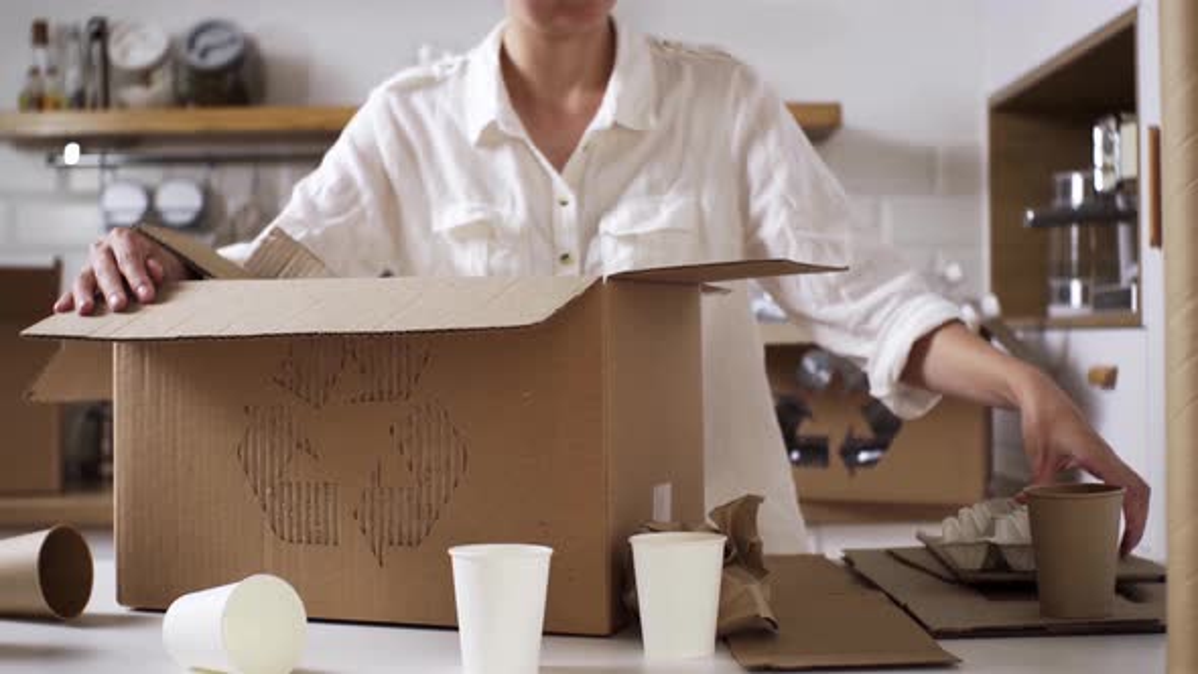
What's the actual width across the crumpled brown paper at <736, 567> (m)? Just the number.
Answer:
0.10
Compute the real length of the brown corrugated cardboard at <398, 435>. (in m) Just the number.
Answer:
0.43
i need the depth for the brown corrugated cardboard at <398, 435>
(in m) Just the number.
Answer:
1.62
Measure longest side of the white paper cup at <677, 591>. (in m) Just the number.
Answer:
0.09
What is the length of the brown paper cup at <1075, 549> at its widest or tallest, whichever is longer (m)? Just the number.
Answer:
0.10
Find the true width of the white linen shirt. (in m) Just the number.
Answer:
0.48
Camera-wise, the white linen shirt or the brown paper cup at <1075, 549>, which is closer?
Answer:
brown paper cup
